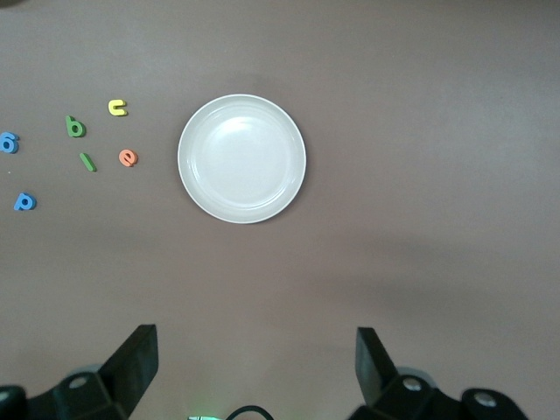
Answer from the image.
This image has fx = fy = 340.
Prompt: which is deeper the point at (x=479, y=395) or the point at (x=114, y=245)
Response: point at (x=114, y=245)

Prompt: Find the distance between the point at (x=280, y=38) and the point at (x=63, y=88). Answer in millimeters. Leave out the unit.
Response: 352

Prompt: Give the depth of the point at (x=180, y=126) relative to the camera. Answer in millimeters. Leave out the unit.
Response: 540

